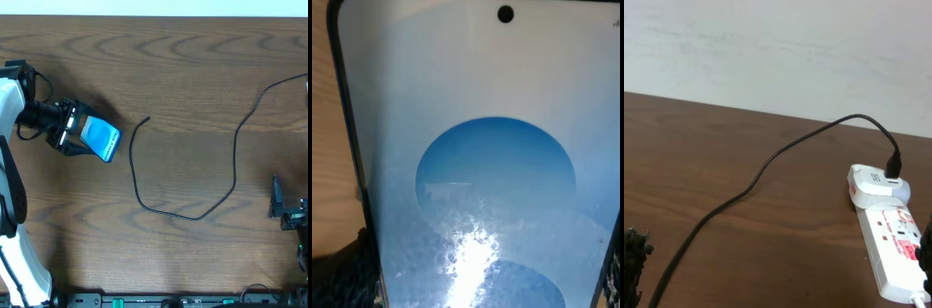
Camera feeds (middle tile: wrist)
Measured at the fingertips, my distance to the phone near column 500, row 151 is 0.04 meters.
